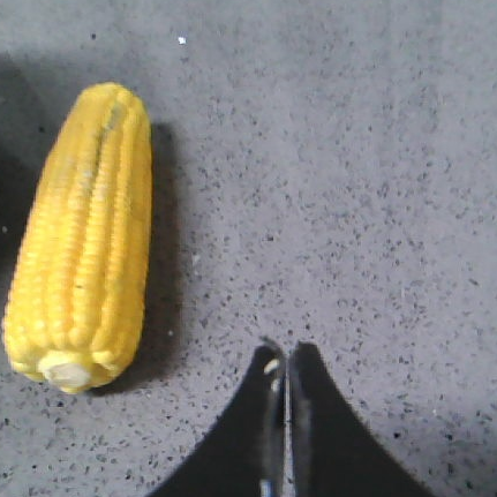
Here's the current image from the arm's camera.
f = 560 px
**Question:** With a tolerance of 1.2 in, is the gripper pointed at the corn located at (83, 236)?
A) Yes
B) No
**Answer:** B

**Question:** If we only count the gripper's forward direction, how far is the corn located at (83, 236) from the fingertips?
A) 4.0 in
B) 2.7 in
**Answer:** A

